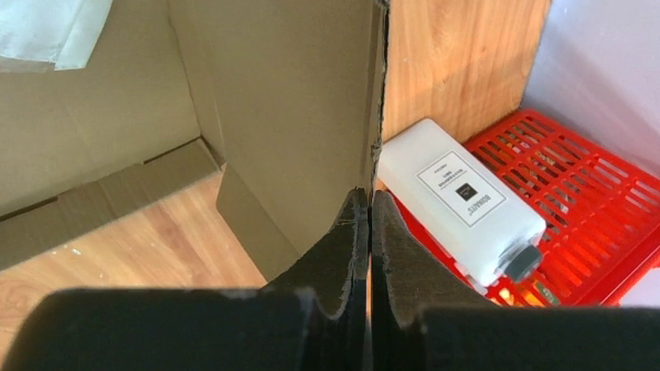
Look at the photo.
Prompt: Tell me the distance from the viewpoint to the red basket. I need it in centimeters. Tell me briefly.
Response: 50.3 cm, roughly.

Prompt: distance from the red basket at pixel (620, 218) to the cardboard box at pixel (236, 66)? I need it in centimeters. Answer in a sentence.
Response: It comes to 45.0 cm.

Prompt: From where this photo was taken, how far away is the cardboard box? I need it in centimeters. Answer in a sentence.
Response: I'd estimate 20.9 cm.

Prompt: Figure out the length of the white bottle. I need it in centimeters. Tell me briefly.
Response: About 17.8 cm, I think.

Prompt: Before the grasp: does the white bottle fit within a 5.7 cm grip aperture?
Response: no

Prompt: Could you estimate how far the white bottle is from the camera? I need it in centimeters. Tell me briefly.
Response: Somewhere near 42.2 cm.

